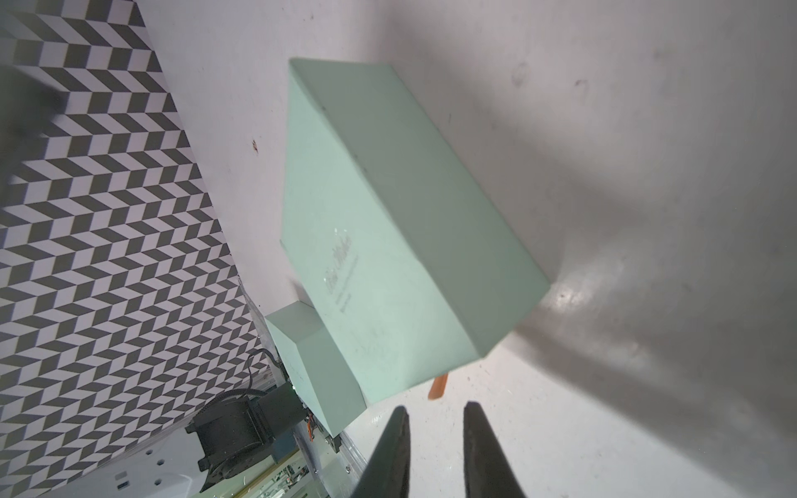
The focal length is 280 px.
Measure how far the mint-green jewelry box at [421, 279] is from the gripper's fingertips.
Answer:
The gap between the jaw tips and the mint-green jewelry box at [421, 279] is about 2.0 inches.
